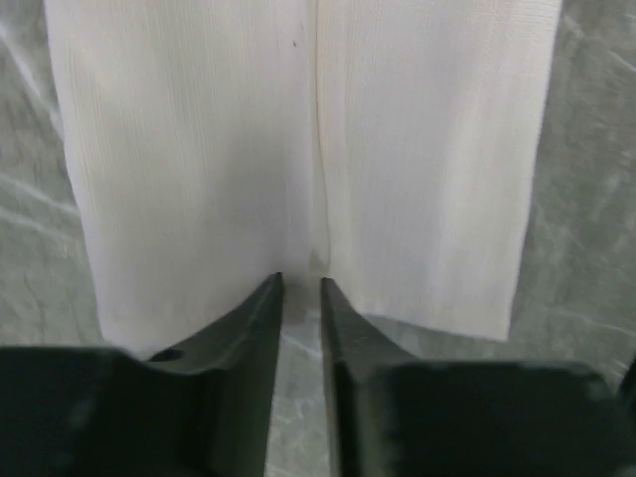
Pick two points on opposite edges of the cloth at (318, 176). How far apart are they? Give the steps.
Physical span ≈ 17.7 cm
Edges: (71, 176), (531, 176)
Span in the image = 531 − 71 = 460 px
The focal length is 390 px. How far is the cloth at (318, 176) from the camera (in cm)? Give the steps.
Depth = focal length × physical span ÷ span in the image = 390 × 17.7 ÷ 460 = 15.0 cm
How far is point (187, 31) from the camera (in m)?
0.129
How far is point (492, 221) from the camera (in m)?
0.161
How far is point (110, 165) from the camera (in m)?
0.140
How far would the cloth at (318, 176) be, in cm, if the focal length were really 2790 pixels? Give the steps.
Depth = focal length × physical span ÷ span in the image = 2790 × 17.7 ÷ 460 = 107.4 cm
